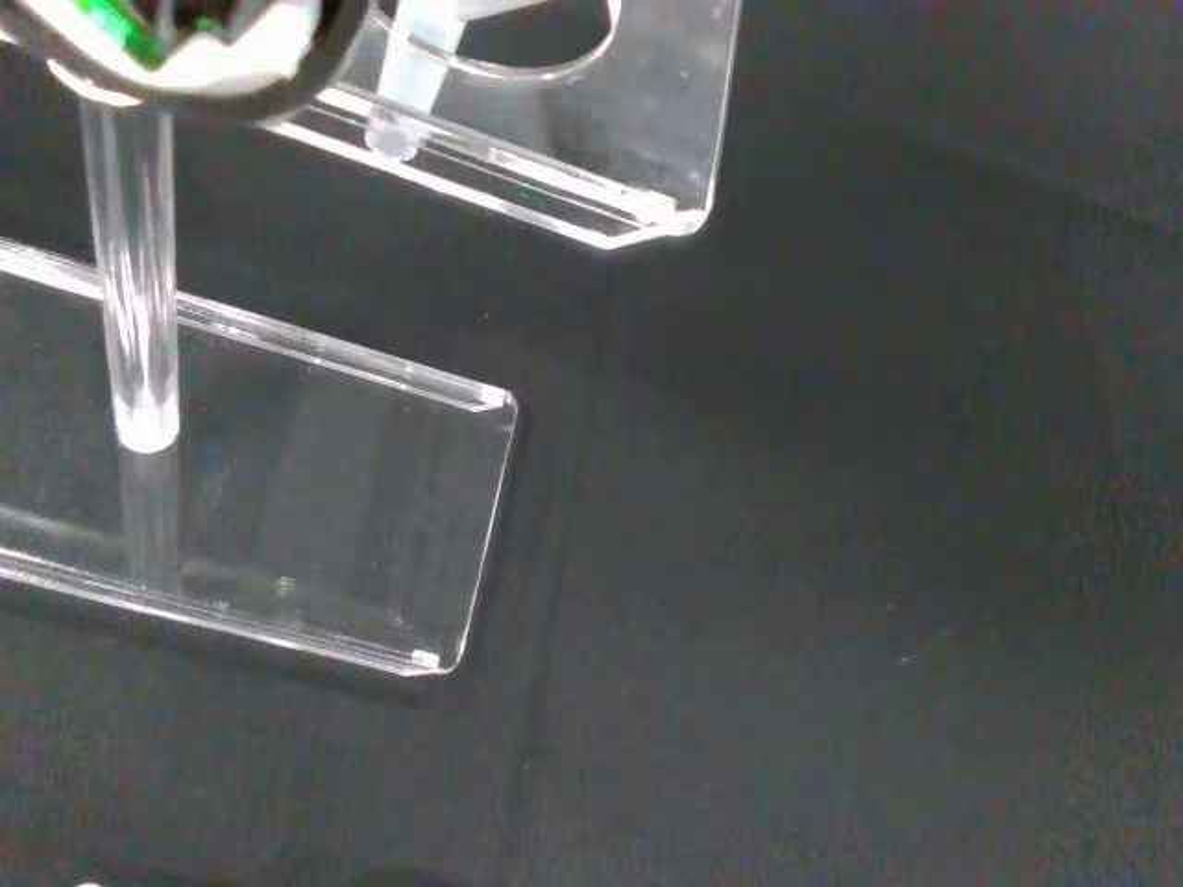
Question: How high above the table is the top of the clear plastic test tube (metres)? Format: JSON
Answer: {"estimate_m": 0.135}

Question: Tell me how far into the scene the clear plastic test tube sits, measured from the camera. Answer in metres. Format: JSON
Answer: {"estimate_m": 0.214}

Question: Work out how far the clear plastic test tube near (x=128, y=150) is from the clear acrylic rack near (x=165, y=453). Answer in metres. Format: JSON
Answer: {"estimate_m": 0.125}

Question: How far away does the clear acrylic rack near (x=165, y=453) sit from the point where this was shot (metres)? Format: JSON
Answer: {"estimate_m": 0.320}

